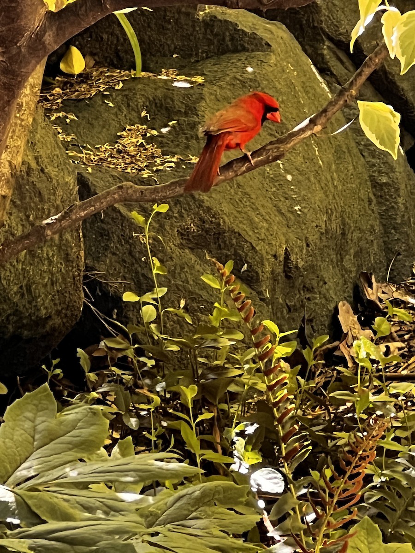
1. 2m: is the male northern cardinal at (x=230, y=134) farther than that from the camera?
no
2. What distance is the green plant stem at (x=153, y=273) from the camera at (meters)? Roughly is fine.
approx. 1.5m
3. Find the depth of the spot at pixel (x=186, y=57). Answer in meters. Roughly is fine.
approx. 2.2m
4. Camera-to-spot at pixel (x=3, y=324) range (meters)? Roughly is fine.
approx. 1.4m
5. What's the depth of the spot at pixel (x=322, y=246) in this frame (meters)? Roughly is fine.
approx. 2.1m
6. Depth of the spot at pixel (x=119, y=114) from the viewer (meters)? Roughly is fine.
approx. 2.0m
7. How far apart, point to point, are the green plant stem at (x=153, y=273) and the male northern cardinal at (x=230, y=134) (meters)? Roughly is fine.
approx. 0.3m
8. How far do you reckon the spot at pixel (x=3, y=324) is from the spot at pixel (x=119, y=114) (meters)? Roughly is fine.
approx. 0.7m
